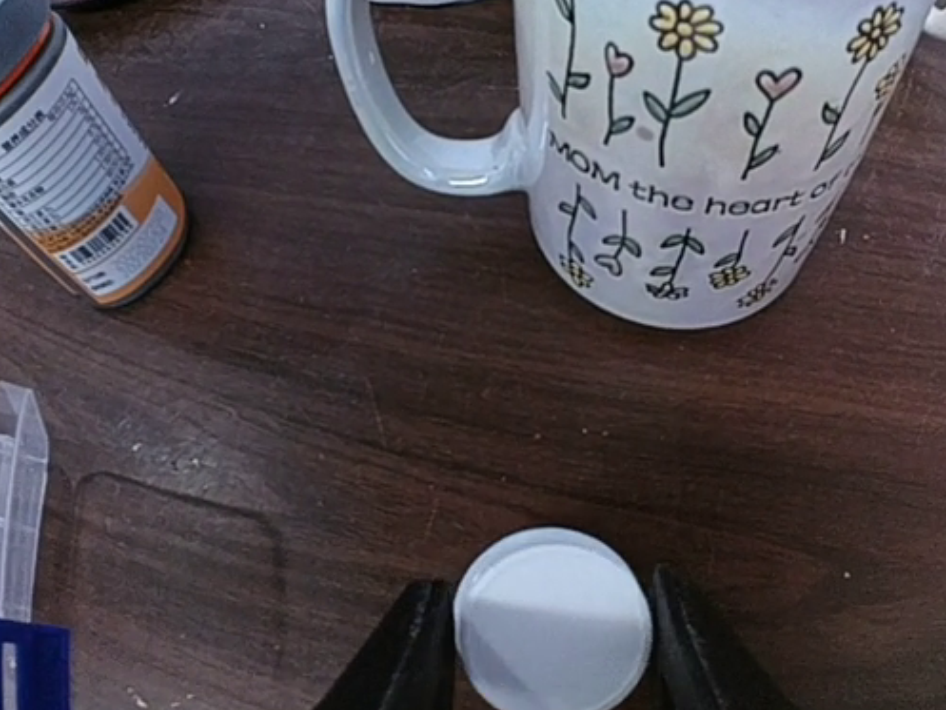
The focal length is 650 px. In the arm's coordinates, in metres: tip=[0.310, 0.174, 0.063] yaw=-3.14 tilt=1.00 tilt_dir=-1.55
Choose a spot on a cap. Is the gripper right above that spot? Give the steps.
Cap: at (554, 629)
Spot straight below the gripper: (550, 607)
Error right in the image ≈ 0.001 m
Error up in the image ≈ -0.004 m
Image right, in the arm's axes = (cos(yaw), sin(yaw)) = (cos(-3.14), sin(-3.14)) = (-1.000, -0.002)
Image up, in the arm's axes = (-sin(yaw), cos(yaw)) = (0.002, -1.000)
Move = error right × image right + error up × image up = 0.001 × (-1.000, -0.002) + (-0.004) × (0.002, -1.000) = (-0.001, 0.004) m
New position = tip + move = (0.310, 0.174) + (-0.001, 0.004) = (0.309, 0.178) m
Distance to move = √((-0.001)² + 0.004²) = 0.004 m
Lined up (within 0.02 m)? 0.004 < 0.02, so yes
